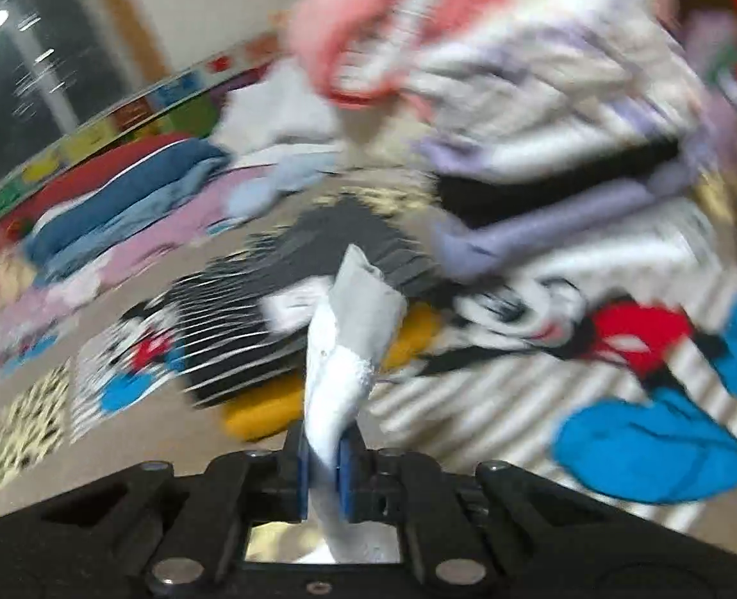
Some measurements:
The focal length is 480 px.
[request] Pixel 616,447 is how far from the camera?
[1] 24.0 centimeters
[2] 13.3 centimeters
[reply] [1]
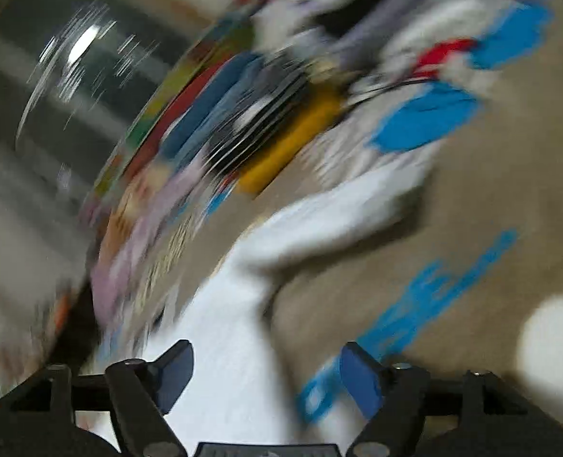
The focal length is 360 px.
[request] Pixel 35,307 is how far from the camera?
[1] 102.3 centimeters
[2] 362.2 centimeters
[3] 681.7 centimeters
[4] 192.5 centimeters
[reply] [4]
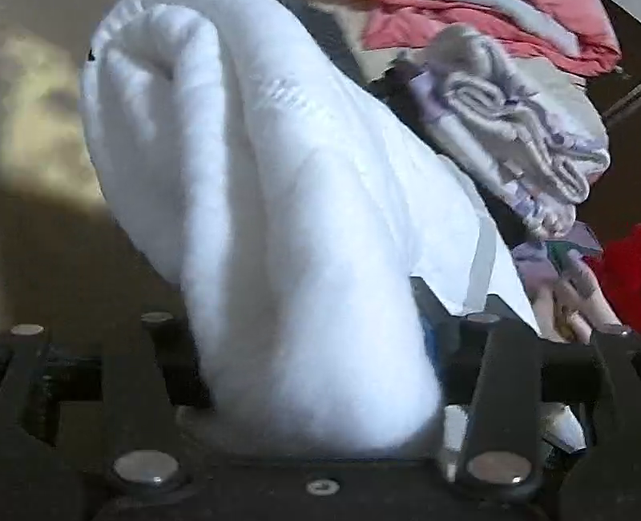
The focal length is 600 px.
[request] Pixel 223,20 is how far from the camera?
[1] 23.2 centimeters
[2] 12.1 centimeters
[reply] [2]
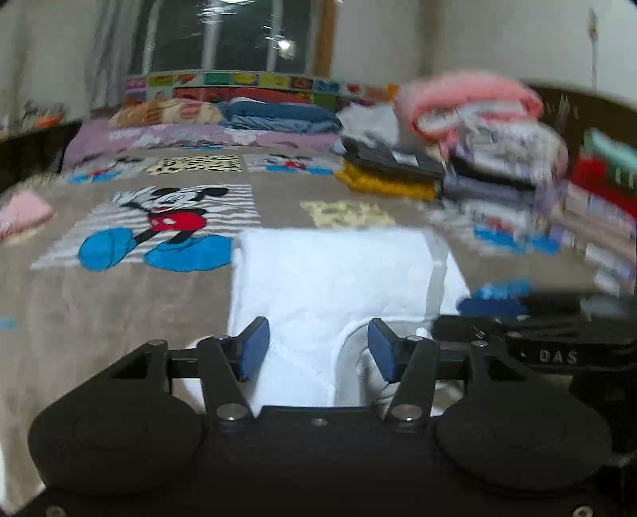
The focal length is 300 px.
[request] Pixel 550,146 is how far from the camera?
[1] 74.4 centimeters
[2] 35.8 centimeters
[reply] [1]
